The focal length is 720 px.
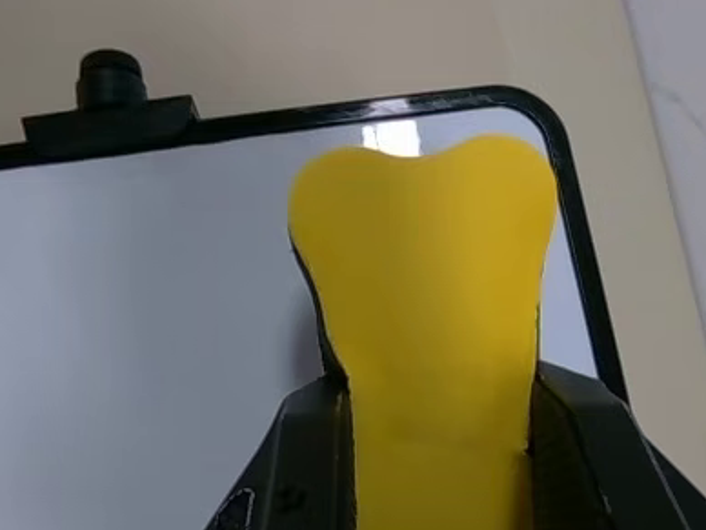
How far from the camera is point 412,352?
9.1 cm

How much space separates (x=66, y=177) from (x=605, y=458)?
10.8cm

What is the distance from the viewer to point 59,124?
136 mm

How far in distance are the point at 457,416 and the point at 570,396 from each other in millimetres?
15

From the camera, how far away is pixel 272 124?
139 mm

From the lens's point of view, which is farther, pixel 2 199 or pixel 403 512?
pixel 2 199

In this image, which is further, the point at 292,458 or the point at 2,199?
the point at 2,199

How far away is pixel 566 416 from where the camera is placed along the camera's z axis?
3.13 inches

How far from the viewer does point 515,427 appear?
0.091 meters

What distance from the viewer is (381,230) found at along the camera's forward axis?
3.70 inches

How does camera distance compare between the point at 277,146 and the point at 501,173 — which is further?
the point at 277,146

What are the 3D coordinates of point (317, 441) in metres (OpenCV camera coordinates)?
(-0.004, 0.020, 0.078)

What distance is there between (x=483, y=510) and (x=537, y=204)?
0.041m

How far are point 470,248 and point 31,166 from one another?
3.44 inches

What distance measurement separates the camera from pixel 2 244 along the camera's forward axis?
0.132 meters

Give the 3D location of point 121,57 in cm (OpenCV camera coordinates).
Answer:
(-4.4, -4.0, 14.2)

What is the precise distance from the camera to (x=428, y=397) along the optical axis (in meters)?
0.091

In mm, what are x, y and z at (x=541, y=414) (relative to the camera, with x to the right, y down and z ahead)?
(23, 18, 87)

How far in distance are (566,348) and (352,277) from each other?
56mm

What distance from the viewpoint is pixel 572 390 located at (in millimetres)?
86

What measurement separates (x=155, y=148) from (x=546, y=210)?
0.250ft
